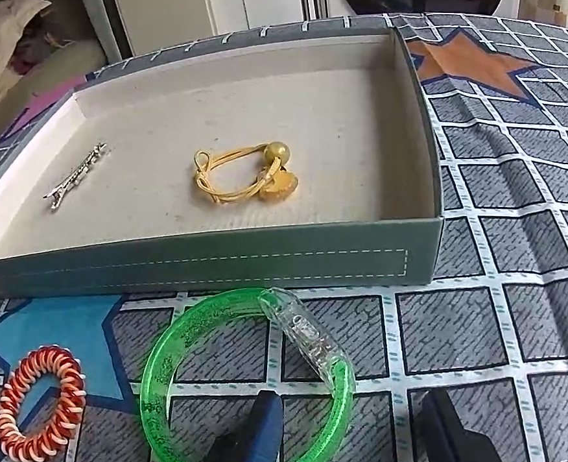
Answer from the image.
How far from the camera would you say the spot at (194, 0) is in mm? Roughly is fine. Answer: 899 mm
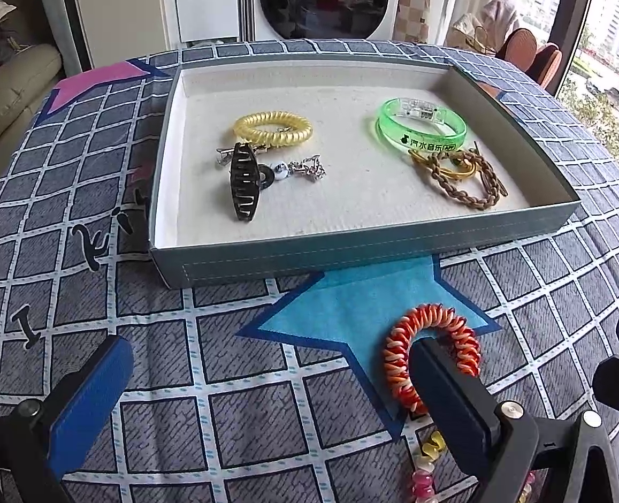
How far from the camera would you say the spot at (298, 120) is in mm? Roughly is fine. Answer: 236 mm
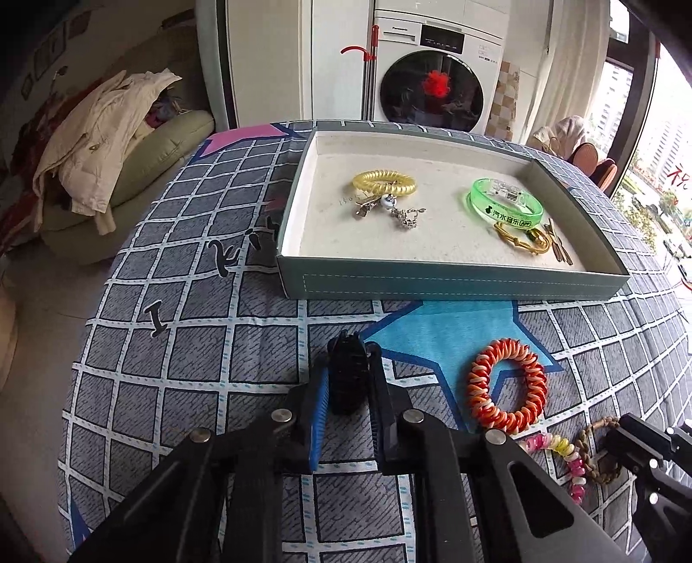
How far from the camera would you say the spot at (462, 144) is in mm? Roughly is fine. Answer: 261 mm
